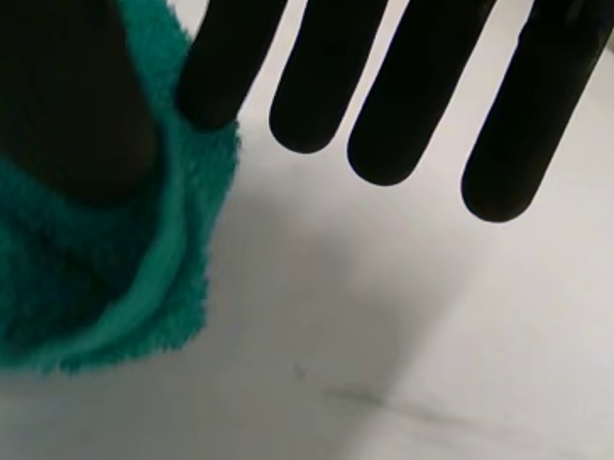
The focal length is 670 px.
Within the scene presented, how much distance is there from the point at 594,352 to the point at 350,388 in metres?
0.10

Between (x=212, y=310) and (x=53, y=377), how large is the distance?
0.142 feet

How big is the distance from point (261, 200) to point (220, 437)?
83mm

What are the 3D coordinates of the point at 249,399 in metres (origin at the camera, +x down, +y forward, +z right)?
(0.038, 0.152, -0.013)

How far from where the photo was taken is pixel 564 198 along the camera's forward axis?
0.976 ft

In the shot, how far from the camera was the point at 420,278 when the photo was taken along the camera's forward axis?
0.21m

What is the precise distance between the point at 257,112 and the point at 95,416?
13.7 cm

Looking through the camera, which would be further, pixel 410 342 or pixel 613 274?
pixel 613 274

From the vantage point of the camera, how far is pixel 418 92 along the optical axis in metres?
0.13

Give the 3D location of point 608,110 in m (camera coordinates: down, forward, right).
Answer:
(-0.076, 0.426, 0.190)

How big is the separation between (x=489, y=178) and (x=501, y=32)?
36.5 centimetres

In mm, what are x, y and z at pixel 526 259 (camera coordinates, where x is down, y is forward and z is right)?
(11, 246, 80)

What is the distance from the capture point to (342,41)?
0.14 meters

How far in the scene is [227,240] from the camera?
0.19 m

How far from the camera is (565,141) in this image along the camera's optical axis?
35.3 centimetres

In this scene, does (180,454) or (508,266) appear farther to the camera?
(508,266)

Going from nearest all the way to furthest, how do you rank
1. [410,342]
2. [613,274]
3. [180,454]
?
1. [180,454]
2. [410,342]
3. [613,274]

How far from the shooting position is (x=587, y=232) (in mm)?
281

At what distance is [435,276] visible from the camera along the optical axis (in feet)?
0.70

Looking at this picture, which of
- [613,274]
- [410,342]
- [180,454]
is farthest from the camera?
[613,274]

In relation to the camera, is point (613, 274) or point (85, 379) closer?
point (85, 379)

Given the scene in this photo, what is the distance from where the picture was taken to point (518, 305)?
0.729 ft
